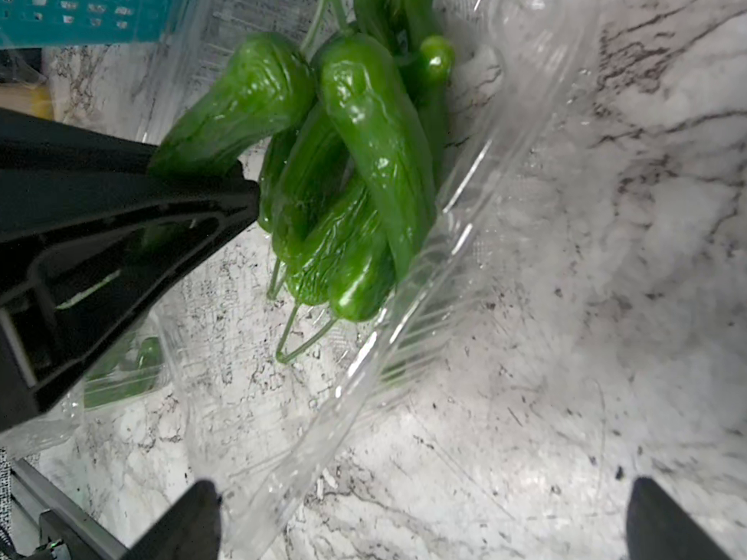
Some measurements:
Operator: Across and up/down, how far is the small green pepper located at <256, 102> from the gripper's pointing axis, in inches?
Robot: 1.6 in to the left and 2.2 in up
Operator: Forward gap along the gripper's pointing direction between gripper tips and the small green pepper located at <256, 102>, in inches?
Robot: approx. 2.4 in
